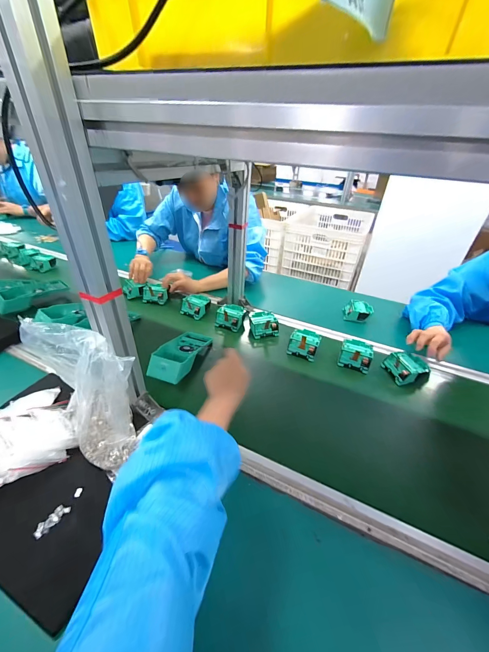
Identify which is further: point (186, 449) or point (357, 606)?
point (357, 606)

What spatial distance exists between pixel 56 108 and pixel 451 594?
69.6 cm

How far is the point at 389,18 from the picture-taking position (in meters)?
0.207

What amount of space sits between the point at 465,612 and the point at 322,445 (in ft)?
1.045

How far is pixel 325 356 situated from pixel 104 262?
0.530 meters

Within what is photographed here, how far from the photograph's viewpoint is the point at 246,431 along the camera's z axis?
0.693 meters

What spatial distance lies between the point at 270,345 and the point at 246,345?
69mm

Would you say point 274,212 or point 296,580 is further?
point 274,212

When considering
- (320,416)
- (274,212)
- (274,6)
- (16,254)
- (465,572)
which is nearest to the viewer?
(274,6)

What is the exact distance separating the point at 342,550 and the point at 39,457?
45.1 centimetres

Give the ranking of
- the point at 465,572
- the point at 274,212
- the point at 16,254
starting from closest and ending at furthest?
the point at 465,572, the point at 16,254, the point at 274,212

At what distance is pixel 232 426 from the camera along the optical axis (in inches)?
27.72

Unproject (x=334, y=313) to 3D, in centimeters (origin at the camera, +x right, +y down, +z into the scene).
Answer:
(30.3, -4.3, 88.0)

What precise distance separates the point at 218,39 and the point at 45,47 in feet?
0.519

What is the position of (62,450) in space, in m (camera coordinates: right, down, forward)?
(-0.292, 0.200, 0.420)

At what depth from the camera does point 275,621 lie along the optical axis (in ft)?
1.057

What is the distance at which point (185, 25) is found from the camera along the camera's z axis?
0.854 feet

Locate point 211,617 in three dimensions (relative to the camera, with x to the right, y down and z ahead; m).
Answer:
(-0.040, 0.356, 0.319)

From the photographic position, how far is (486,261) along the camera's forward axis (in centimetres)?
77.0

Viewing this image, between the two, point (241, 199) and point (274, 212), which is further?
point (274, 212)

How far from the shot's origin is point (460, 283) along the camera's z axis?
771mm

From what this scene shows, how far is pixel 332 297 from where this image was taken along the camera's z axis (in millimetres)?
964

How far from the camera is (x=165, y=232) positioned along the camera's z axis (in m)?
1.073
